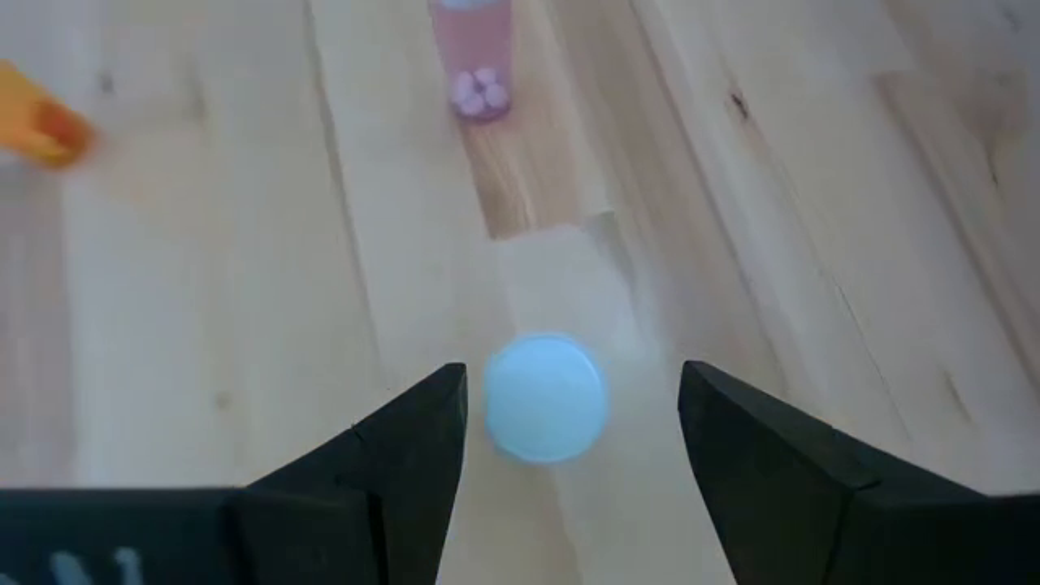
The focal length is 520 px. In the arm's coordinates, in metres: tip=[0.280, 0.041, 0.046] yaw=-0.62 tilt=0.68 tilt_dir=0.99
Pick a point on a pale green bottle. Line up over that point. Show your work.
Pale green bottle: pixel (546, 395)
Where the gripper would land: (577, 382)
Gap right in the image ≈ -0.007 m
Gap up in the image ≈ -0.004 m
Image right, in the arm's axes = (cos(yaw), sin(yaw)) = (cos(-0.62), sin(-0.62)) = (0.814, -0.581)
Image up, in the arm's axes = (-sin(yaw), cos(yaw)) = (0.581, 0.814)
Move = gap right × image right + gap up × image up = -0.007 × (0.814, -0.581) + (-0.004) × (0.581, 0.814) = (-0.008, 0.001) m
Goal = tip + move = (0.280, 0.041) + (-0.008, 0.001) = (0.272, 0.042) m
Length of the move = √((-0.008)² + 0.001²) = 0.008 m
Lined up before moving (within 0.02 m)? 0.008 < 0.02, so yes
